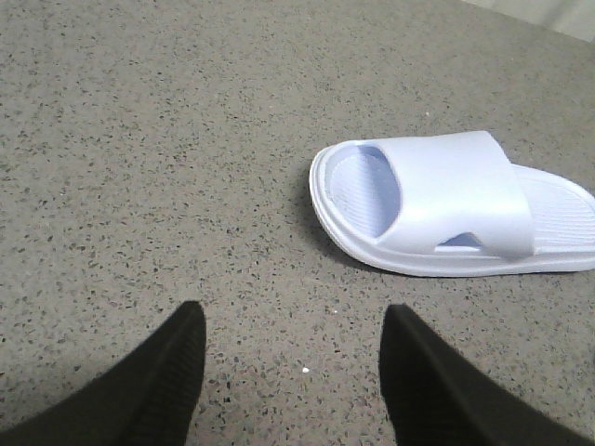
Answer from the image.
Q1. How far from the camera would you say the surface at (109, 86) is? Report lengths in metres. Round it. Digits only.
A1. 0.30

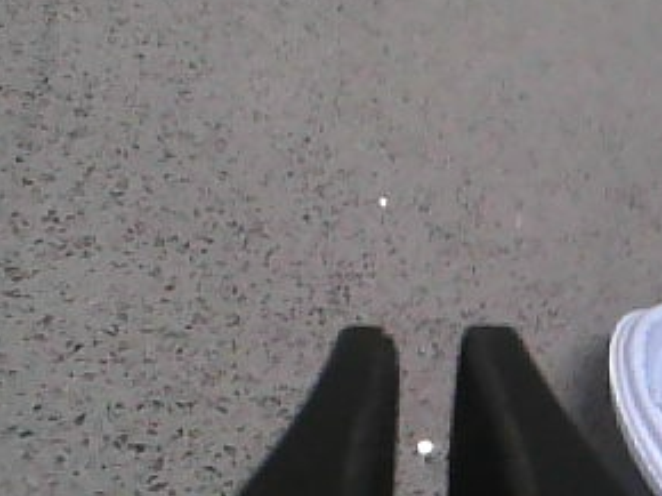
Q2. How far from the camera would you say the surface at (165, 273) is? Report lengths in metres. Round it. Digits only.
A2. 0.33

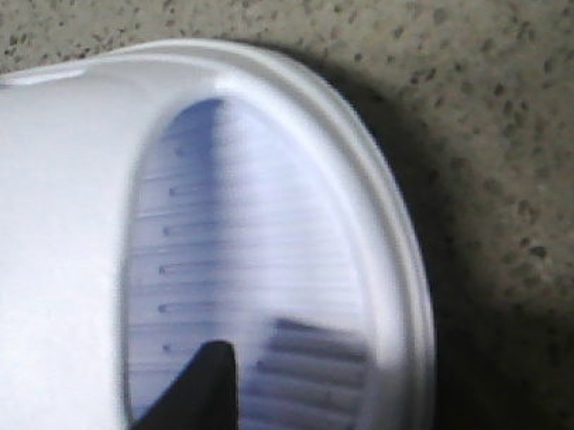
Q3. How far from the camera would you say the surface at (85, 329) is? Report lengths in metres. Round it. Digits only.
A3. 0.11

